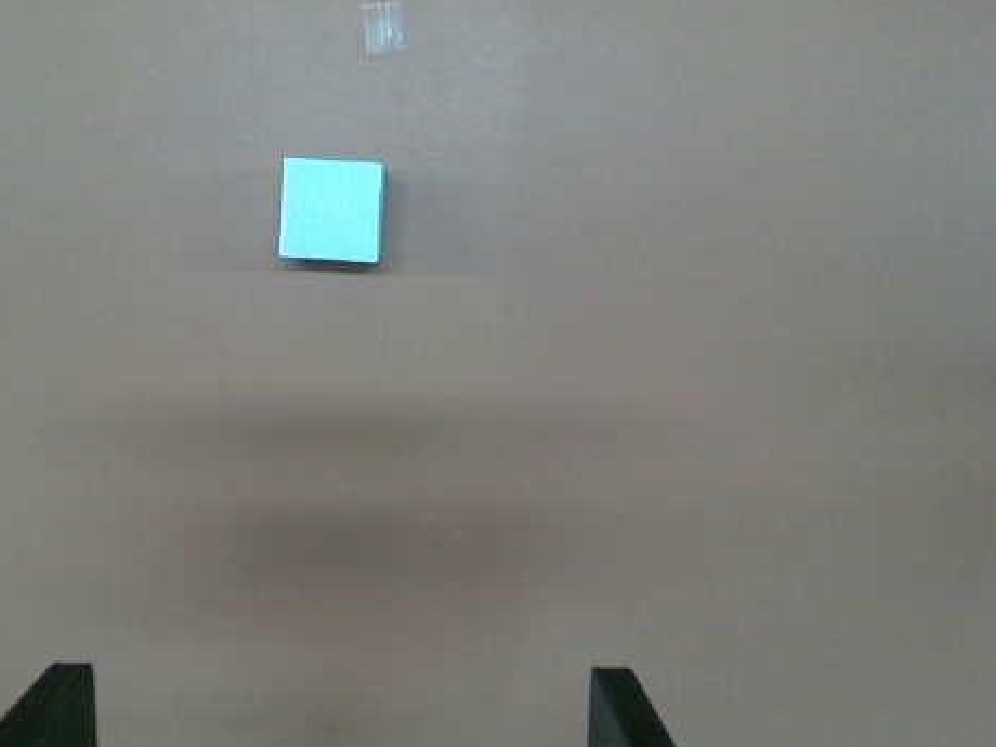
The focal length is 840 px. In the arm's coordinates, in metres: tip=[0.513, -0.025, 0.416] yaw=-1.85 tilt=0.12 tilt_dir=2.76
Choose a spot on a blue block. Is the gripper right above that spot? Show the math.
Blue block: pixel (332, 200)
Going straight down, the gripper lands at: (390, 331)
Offset right in the image ≈ -0.032 m
Offset up in the image ≈ 0.091 m
Image right, in the arm's axes = (cos(yaw), sin(yaw)) = (cos(-1.85), sin(-1.85)) = (-0.276, -0.961)
Image up, in the arm's axes = (-sin(yaw), cos(yaw)) = (0.961, -0.276)
Move = offset right × image right + offset up × image up = -0.032 × (-0.276, -0.961) + 0.091 × (0.961, -0.276) = (0.096, 0.006) m
New position = tip + move = (0.513, -0.025) + (0.096, 0.006) = (0.609, -0.019) m
Length of the move = √(0.096² + 0.006²) = 0.096 m
Lined up (within 0.02 m)? 0.096 ≥ 0.02, so no
